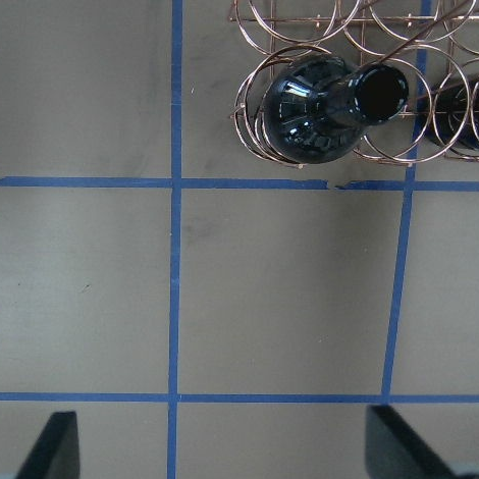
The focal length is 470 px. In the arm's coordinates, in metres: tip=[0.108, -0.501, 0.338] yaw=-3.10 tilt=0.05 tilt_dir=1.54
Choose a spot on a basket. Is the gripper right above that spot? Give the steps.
Basket: pixel (294, 20)
Going straight down, the gripper lands at: (197, 253)
Error right in the image: about 0.095 m
Error up in the image: about 0.225 m
Image right, in the arm's axes = (cos(yaw), sin(yaw)) = (cos(-3.10), sin(-3.10)) = (-0.999, -0.042)
Image up, in the arm's axes = (-sin(yaw), cos(yaw)) = (0.042, -0.999)
Move = error right * image right + error up * image up = 0.095 * (-0.999, -0.042) + 0.225 * (0.042, -0.999) = (-0.085, -0.229) m
Target = tip + move = (0.108, -0.501) + (-0.085, -0.229) = (0.023, -0.730) m
Distance to move = sqrt((-0.085)^2 + (-0.229)^2) = 0.244 m
Lined up (within 0.02 m)? 0.244 >= 0.02, so no
